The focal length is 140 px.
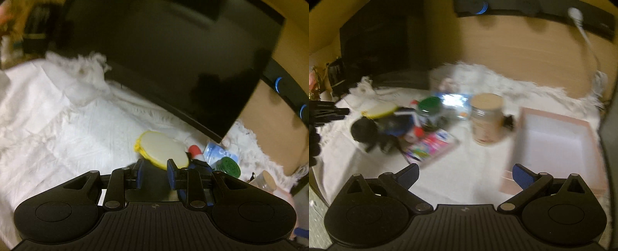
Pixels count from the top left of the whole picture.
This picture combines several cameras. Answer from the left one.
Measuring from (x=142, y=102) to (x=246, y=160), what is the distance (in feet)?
1.247

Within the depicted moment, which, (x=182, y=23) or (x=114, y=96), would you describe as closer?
(x=182, y=23)

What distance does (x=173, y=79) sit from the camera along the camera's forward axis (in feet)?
1.072

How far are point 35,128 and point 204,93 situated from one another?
0.374m

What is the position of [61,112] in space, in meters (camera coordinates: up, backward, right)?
(0.029, -0.255, -0.197)

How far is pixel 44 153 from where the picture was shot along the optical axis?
0.653 feet

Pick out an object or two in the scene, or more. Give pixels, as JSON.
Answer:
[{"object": "yellow-rimmed round disc", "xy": [163, 149]}]

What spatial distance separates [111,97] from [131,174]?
0.281m

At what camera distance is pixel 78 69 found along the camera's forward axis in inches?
14.50

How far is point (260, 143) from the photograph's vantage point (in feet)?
1.390

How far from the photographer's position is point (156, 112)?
0.400m

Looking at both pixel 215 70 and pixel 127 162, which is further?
pixel 215 70

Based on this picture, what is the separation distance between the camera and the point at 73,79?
12.19 inches

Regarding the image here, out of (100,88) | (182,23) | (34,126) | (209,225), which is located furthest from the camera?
(100,88)

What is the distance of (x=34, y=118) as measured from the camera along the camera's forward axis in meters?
0.227

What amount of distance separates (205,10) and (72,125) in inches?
14.77

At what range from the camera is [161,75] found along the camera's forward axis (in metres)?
0.332

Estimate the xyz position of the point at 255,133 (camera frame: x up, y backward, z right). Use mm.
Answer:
(-24, -419, 354)
